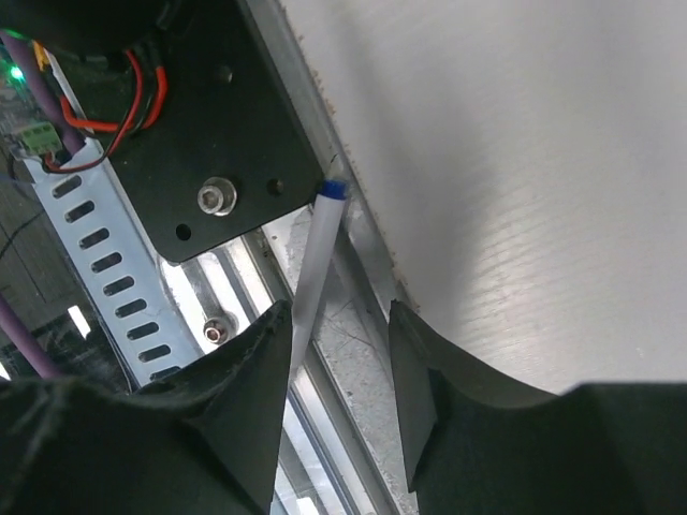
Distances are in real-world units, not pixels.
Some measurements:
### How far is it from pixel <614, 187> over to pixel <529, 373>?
6.9 cm.

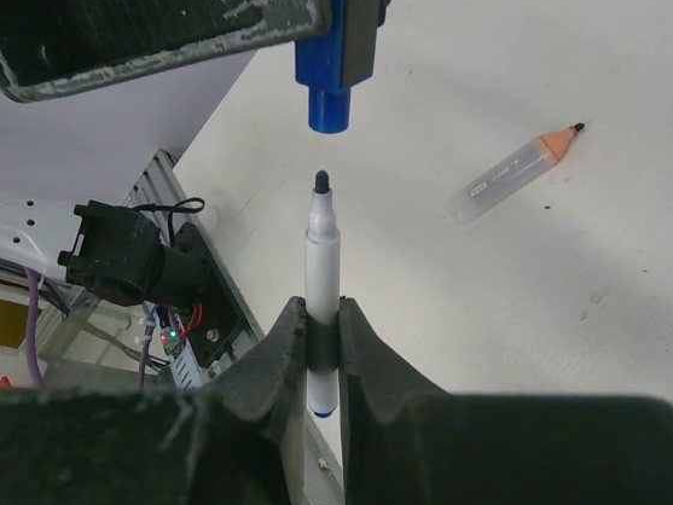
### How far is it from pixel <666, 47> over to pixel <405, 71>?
20.9 cm.

